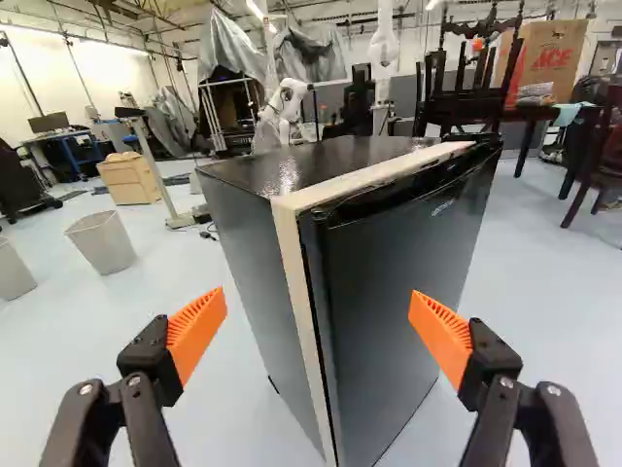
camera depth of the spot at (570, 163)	1.995m.
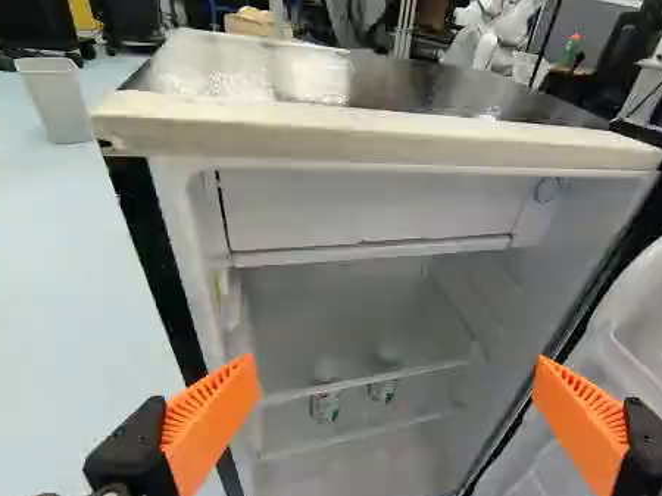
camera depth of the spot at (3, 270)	1.320m.
